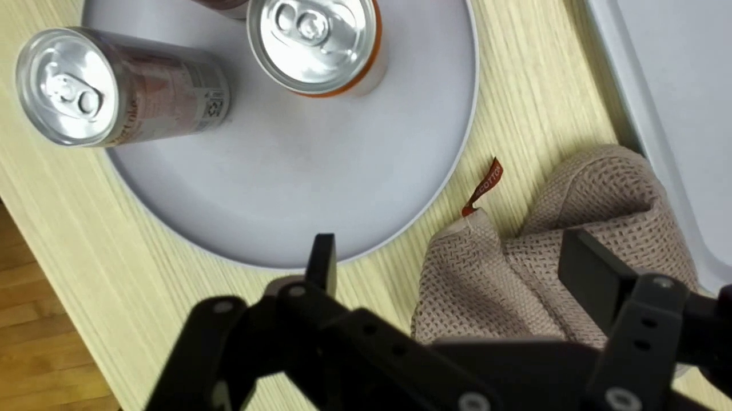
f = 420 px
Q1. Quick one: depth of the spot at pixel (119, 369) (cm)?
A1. The camera is separated from the spot at pixel (119, 369) by 36 cm.

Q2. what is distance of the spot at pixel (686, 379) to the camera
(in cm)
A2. From the viewpoint of this photo, the spot at pixel (686, 379) is 30 cm away.

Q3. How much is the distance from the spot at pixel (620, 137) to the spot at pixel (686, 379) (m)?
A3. A string stretched from the spot at pixel (620, 137) to the spot at pixel (686, 379) would measure 0.19 m.

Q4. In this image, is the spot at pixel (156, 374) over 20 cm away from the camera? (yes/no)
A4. Yes

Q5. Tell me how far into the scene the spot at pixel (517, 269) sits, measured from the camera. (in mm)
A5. The spot at pixel (517, 269) sits 258 mm from the camera.

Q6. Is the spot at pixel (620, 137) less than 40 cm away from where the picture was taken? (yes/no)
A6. Yes

